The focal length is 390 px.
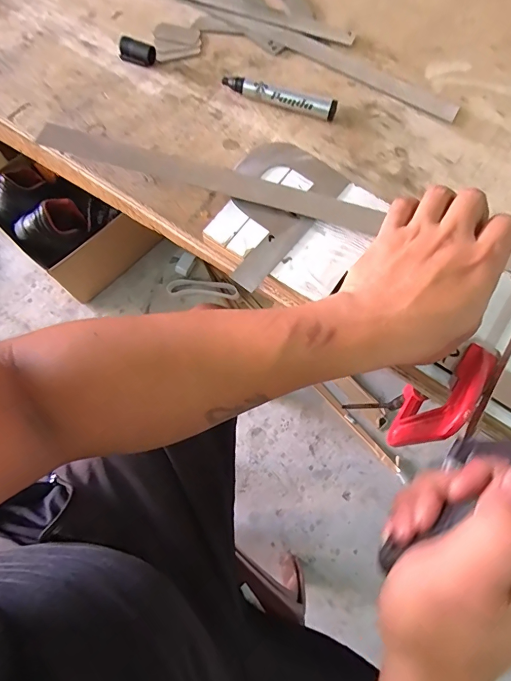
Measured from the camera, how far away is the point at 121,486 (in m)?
0.438

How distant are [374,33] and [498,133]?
180 mm

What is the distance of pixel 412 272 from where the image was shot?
0.263 m

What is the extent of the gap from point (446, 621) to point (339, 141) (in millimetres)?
386

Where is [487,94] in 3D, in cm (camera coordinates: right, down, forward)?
(24.4, -25.9, 41.0)

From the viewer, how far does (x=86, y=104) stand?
1.286 ft

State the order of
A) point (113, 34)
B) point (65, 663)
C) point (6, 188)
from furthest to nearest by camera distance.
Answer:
point (6, 188), point (113, 34), point (65, 663)

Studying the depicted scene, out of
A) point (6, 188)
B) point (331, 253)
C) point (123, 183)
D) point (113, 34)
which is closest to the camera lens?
point (331, 253)

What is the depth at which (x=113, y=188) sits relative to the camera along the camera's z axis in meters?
0.372

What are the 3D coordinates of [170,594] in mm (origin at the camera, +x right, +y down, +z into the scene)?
(-73, 218, 334)

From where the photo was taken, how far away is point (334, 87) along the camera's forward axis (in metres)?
0.407

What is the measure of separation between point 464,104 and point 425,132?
5.9 centimetres

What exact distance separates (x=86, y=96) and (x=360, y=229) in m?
0.308

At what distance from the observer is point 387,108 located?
40.5 centimetres

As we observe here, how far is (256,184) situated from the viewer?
1.137 ft

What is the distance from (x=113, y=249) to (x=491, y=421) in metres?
1.006

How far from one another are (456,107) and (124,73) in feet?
1.136

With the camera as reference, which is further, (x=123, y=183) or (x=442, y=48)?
(x=442, y=48)

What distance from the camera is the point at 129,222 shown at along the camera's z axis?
1.008 m

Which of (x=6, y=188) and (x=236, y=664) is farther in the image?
(x=6, y=188)

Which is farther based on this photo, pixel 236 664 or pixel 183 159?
pixel 236 664

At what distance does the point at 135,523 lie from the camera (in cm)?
45.1

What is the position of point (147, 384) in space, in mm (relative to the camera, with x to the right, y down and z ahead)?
(-67, 28, 243)
